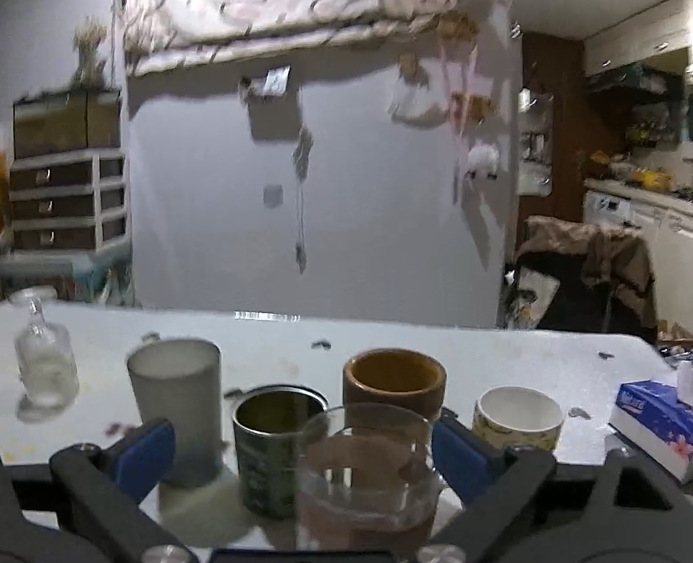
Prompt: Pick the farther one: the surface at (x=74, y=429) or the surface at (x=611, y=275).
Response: the surface at (x=611, y=275)

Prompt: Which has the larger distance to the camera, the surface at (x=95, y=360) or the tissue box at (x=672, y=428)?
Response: the surface at (x=95, y=360)

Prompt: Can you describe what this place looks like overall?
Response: It's a home interior with a white table in front holding several cups, a metal can and a glass bottle. Behind it is a pale wall with a few things hanging on it and a patterned fabric along the top. A drawer unit stands on the left, and a kitchen area with a counter and cabinets is visible on the right.

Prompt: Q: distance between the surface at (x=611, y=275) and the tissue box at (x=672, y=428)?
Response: about 98.0 centimetres

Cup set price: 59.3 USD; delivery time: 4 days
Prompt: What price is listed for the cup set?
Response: The cup set is listed at 59.3 USD.

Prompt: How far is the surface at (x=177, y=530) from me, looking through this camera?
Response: about 30.1 centimetres

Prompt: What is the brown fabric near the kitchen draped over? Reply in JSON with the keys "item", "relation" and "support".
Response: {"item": "brown fabric", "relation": "on", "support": "dark chair"}

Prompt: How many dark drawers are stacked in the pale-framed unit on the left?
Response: There are three dark drawers in the unit.

